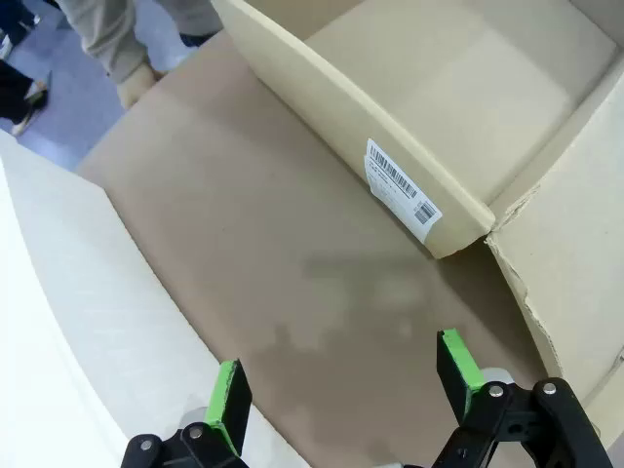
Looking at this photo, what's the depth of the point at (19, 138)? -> 1.651 meters
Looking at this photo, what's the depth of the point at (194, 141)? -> 0.285 meters
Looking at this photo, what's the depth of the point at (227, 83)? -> 0.288 meters
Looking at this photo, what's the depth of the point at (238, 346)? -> 0.256 meters
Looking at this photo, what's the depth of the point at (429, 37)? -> 0.262 meters
